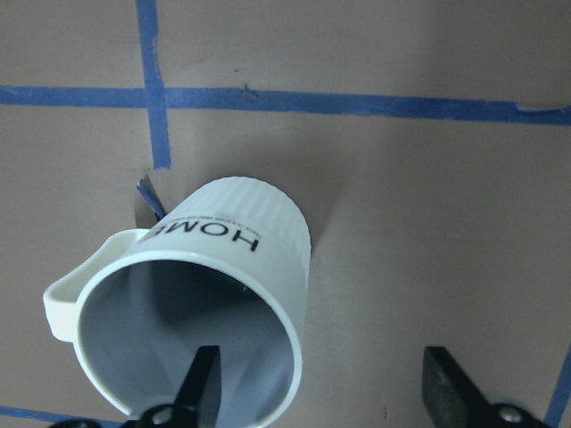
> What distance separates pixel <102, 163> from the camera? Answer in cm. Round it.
23 cm
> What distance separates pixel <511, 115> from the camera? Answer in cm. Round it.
19 cm
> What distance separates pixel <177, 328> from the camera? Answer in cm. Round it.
21 cm
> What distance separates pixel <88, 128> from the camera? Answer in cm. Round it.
22 cm
